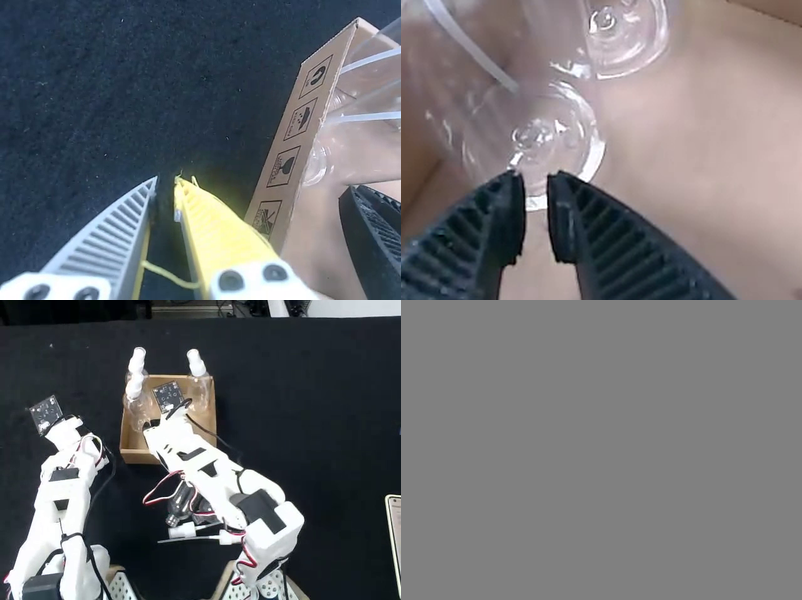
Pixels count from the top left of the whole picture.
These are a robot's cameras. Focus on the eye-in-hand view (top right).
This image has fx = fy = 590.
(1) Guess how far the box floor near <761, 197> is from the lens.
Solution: Around 14.7 centimeters
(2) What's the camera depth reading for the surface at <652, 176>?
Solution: Around 15.3 centimeters
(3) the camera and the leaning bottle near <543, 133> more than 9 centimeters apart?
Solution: Yes
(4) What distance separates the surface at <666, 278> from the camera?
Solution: Around 9.9 centimeters
